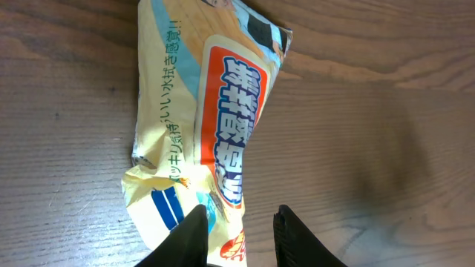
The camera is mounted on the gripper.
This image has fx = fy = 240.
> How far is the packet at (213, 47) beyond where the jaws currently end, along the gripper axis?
Roughly 6.5 cm.
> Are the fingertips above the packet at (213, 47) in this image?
Nope.
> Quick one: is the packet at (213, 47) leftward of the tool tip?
Yep
